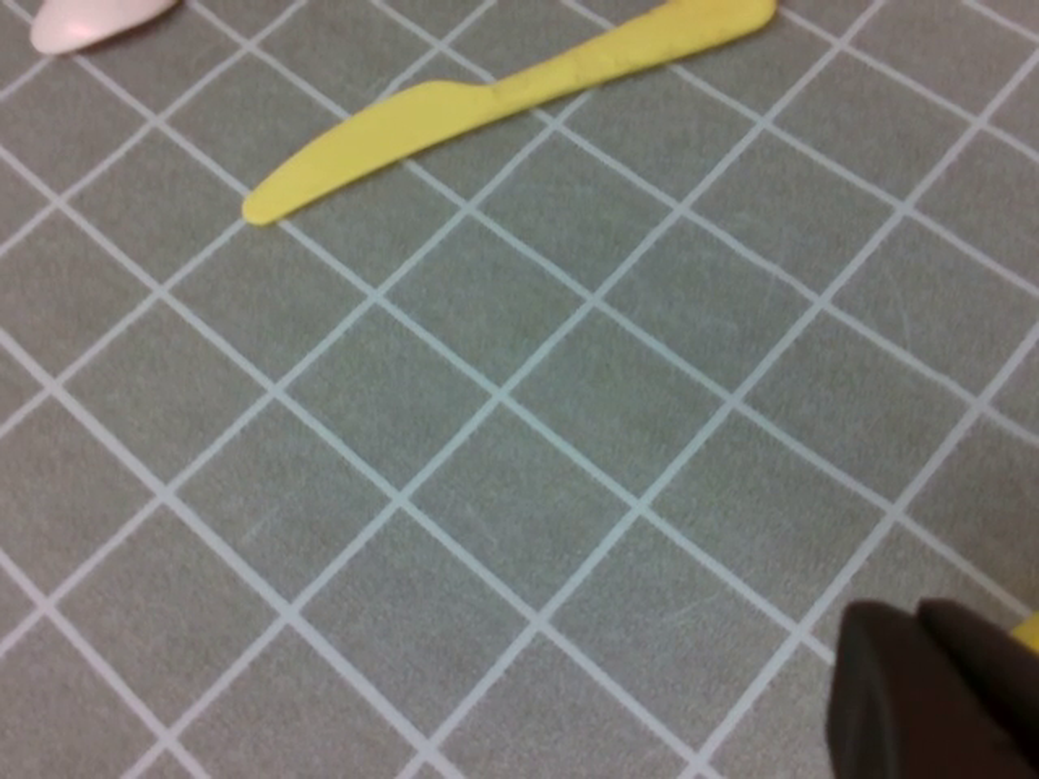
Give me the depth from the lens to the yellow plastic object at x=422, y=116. 30.3cm
